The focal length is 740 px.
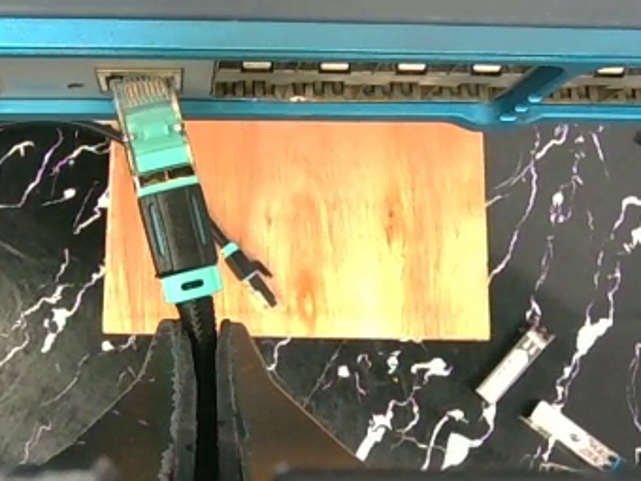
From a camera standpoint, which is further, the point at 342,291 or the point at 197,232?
the point at 342,291

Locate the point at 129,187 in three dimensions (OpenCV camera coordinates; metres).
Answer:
(-0.108, -0.030, 0.407)

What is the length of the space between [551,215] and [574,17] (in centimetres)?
36.5

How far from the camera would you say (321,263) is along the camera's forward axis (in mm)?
427

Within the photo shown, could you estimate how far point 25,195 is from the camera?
15.97 inches

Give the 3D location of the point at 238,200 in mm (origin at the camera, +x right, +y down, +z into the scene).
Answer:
(-47, -23, 420)

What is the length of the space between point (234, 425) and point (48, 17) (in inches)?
2.69

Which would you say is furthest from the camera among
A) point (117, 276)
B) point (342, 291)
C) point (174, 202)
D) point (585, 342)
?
point (585, 342)

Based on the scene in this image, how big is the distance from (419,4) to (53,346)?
1.100ft

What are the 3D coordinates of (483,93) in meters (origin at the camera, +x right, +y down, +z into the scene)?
(0.033, -0.030, 0.156)

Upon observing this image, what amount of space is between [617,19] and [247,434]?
92 mm

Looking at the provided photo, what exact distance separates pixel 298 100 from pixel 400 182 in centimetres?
29.7

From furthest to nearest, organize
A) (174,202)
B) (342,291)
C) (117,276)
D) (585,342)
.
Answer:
(585,342) > (342,291) > (117,276) > (174,202)

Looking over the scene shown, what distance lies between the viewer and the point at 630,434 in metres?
0.468

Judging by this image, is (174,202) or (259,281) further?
(259,281)

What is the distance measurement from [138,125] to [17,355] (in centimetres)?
30.8

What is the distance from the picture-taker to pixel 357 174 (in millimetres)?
439

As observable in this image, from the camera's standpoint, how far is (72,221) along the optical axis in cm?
41.0

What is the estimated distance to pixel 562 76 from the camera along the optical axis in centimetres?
13.6

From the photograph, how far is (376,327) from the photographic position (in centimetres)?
43.0

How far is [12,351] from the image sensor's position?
39.2cm

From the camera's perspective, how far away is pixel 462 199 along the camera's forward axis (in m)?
0.453

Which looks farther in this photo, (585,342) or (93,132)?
(585,342)
